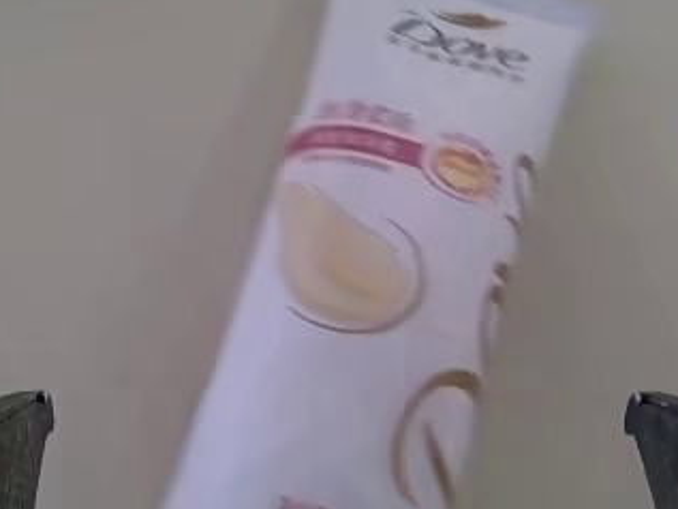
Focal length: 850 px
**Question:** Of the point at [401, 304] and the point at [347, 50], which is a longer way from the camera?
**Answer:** Farther: the point at [347, 50]

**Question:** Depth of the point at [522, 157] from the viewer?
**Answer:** Around 169 mm.

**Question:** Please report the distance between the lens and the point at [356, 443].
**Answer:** The camera is 131 mm from the point at [356, 443].

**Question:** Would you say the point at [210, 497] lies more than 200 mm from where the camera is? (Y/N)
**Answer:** N

